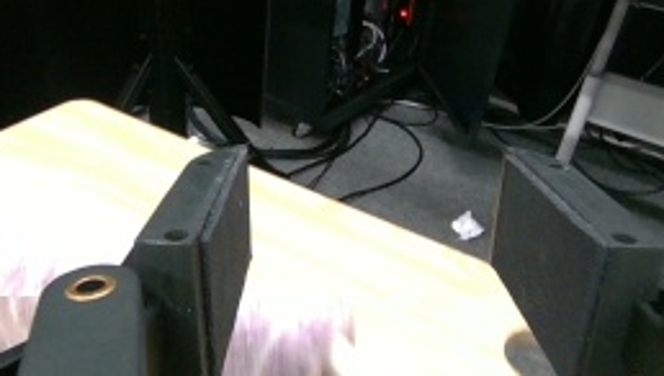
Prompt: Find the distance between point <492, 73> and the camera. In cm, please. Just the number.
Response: 150

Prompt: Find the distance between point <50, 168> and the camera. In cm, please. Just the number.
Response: 53

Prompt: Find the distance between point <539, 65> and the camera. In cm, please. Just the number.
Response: 188

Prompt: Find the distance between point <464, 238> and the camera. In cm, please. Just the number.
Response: 147

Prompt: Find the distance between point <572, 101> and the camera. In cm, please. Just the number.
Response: 185

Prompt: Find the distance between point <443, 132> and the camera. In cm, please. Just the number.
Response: 193

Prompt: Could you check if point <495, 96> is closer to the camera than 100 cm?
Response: no

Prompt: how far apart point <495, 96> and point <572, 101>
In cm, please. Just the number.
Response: 29

